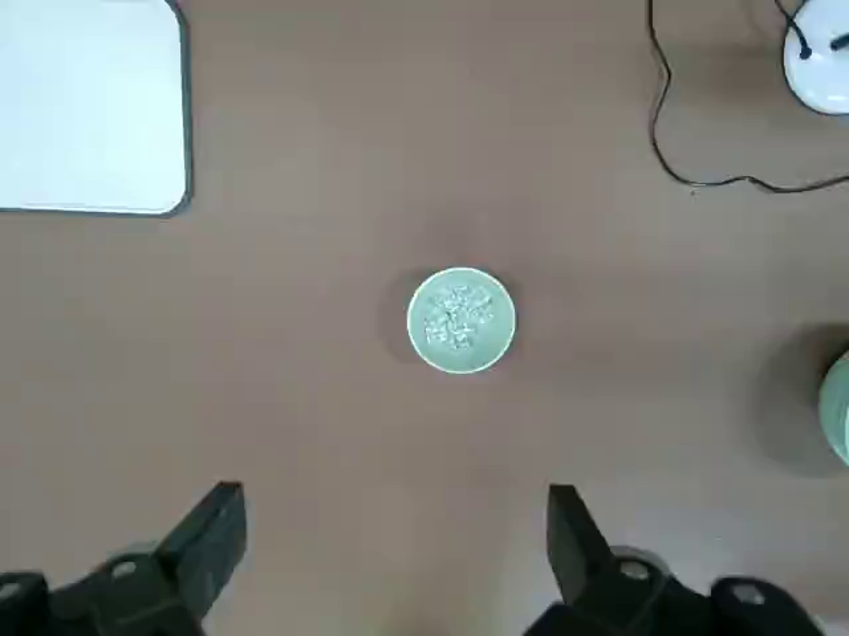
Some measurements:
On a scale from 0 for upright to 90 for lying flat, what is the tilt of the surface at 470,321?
72 degrees
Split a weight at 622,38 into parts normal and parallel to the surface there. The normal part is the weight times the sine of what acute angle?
90 degrees
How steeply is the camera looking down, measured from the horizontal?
80 degrees
